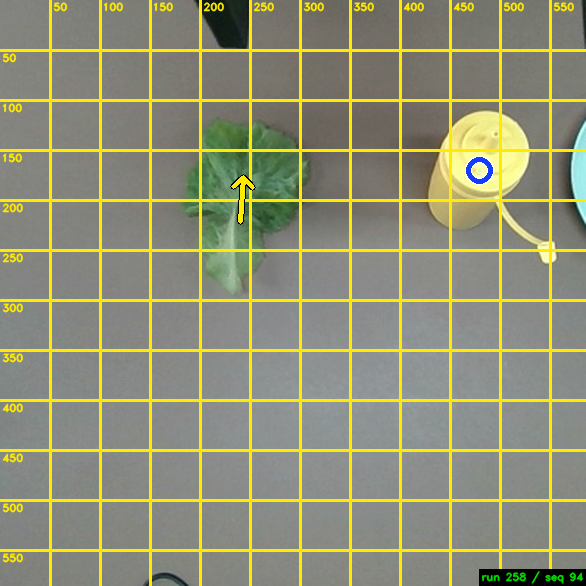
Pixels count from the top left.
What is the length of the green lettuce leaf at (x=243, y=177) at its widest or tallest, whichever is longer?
about 15.5 centimeters

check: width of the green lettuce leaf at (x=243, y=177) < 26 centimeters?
yes

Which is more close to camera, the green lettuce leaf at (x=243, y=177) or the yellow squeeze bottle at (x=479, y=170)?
the yellow squeeze bottle

